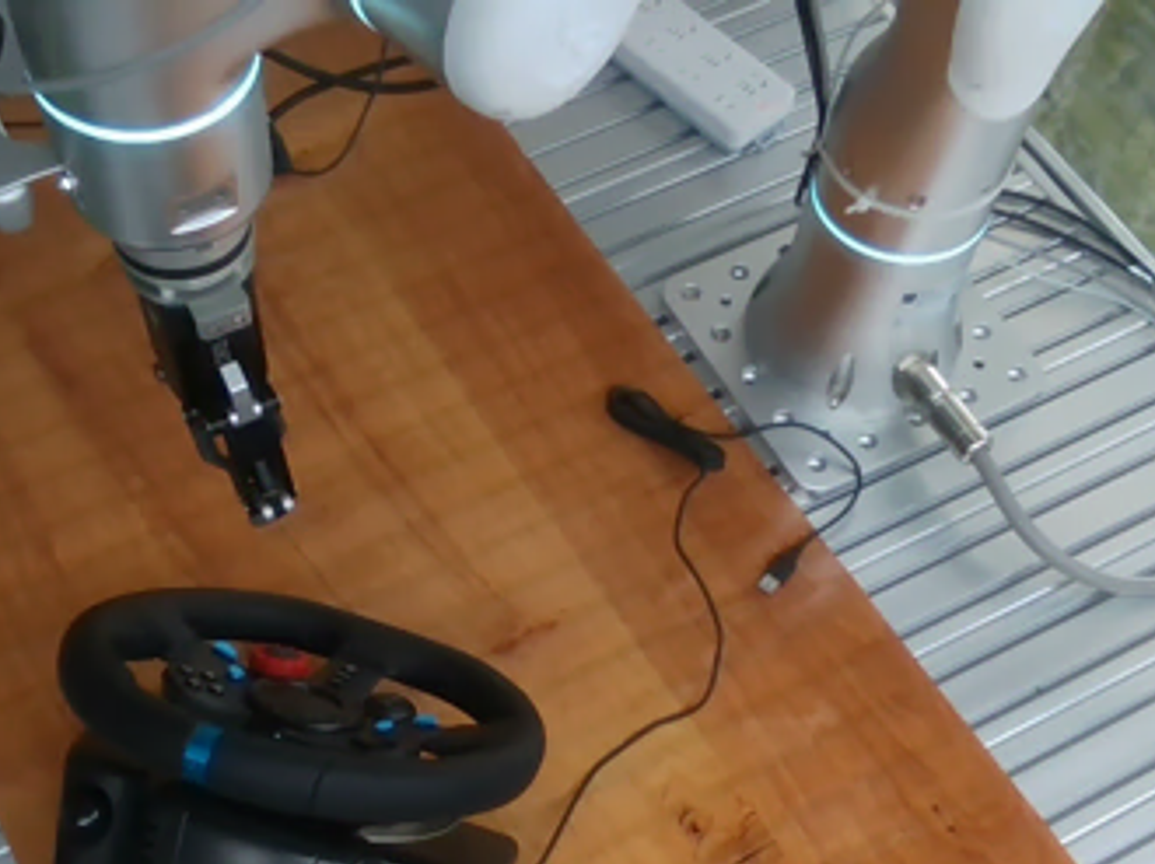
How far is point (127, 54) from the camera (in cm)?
64.3
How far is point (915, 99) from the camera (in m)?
0.974
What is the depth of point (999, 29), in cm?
89.4
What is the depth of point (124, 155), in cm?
70.3
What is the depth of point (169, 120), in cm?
67.8
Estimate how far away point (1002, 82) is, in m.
0.943
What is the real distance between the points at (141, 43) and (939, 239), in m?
0.609
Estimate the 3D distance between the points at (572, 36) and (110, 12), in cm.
18.0
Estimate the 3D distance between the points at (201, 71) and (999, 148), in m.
0.557
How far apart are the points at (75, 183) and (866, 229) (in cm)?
55.9
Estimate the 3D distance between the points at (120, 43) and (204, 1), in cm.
3.7
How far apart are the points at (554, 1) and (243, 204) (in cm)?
19.4
